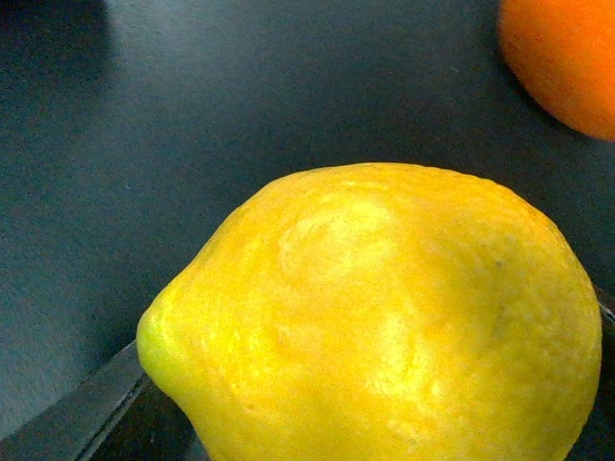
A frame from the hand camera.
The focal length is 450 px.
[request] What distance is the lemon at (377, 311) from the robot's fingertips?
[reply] 4.1 cm
